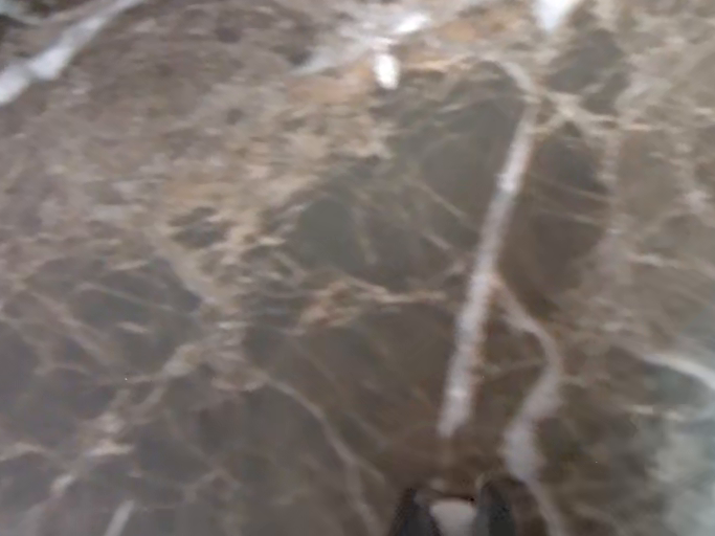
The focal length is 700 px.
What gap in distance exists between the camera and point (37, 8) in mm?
108

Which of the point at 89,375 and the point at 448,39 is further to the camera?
the point at 89,375

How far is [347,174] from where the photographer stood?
3.93 inches

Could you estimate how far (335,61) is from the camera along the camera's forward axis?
98 millimetres

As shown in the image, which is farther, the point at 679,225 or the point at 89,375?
the point at 89,375

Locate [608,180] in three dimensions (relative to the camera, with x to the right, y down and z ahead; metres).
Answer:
(0.034, -0.011, 0.091)

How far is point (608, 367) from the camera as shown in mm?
94

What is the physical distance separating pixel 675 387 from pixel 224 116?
71 millimetres

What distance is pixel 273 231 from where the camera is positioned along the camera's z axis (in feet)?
0.340

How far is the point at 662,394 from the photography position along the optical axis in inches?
3.66

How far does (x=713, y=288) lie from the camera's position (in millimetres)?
89

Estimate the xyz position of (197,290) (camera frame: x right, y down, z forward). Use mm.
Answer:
(-22, 2, 108)

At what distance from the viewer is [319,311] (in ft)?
0.340

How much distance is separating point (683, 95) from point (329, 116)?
0.049 meters

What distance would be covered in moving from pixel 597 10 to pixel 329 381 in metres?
0.061

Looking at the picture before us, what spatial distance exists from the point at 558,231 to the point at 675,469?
1.29 inches

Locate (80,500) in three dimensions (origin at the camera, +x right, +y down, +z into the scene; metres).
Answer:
(-0.039, 0.030, 0.117)

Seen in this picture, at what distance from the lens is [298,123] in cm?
10.1
